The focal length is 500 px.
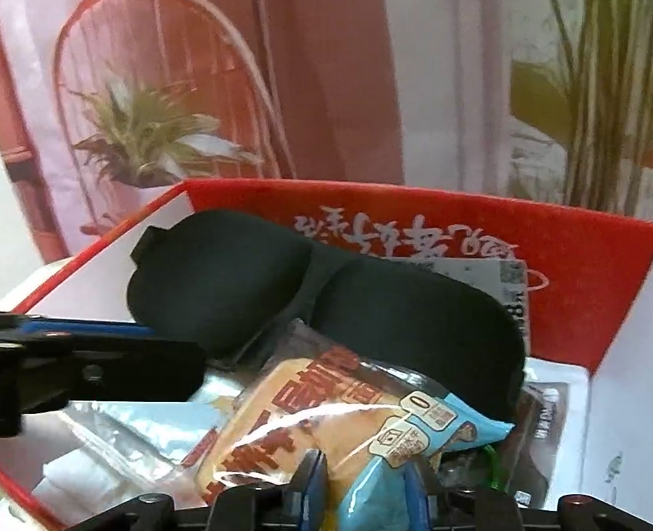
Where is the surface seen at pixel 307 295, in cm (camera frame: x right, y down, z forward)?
(-1.0, 1.5, 24.9)

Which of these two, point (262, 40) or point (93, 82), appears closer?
point (262, 40)

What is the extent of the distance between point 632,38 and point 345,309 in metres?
0.284

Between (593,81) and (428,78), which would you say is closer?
(593,81)

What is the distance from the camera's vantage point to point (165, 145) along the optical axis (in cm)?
53.5

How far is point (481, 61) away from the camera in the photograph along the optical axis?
358 millimetres

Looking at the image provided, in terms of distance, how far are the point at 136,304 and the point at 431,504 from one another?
0.227 meters

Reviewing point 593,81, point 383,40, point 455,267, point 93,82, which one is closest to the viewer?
point 455,267

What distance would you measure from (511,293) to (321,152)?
0.848 ft

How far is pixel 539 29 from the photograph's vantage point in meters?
0.321

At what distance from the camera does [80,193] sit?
2.384ft

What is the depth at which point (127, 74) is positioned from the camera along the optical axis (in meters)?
0.512

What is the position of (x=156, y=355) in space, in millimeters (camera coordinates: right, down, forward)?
(-71, 35, 197)

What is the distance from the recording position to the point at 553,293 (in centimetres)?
24.8

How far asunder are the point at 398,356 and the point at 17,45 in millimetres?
779

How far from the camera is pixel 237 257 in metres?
0.276

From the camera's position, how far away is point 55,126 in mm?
669

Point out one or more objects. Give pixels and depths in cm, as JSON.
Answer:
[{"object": "printed backdrop", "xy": [457, 47], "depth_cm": 35.8}, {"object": "wrapped bread packet", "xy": [323, 416], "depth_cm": 15.6}, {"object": "red box", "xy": [638, 402], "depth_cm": 16.1}]
